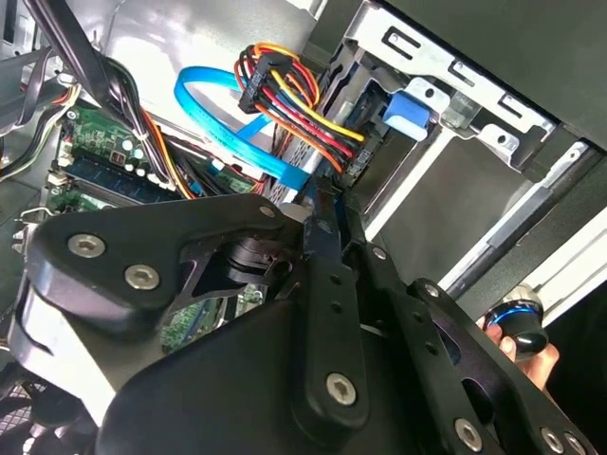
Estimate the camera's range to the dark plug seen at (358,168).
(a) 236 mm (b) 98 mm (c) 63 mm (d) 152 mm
(d)
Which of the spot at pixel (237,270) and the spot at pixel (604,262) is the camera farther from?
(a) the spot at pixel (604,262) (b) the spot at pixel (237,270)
(a)
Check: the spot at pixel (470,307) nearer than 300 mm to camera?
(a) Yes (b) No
(a)
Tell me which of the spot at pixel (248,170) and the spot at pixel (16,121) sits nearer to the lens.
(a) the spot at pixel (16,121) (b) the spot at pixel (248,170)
(a)
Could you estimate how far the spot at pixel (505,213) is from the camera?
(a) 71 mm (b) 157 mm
(b)
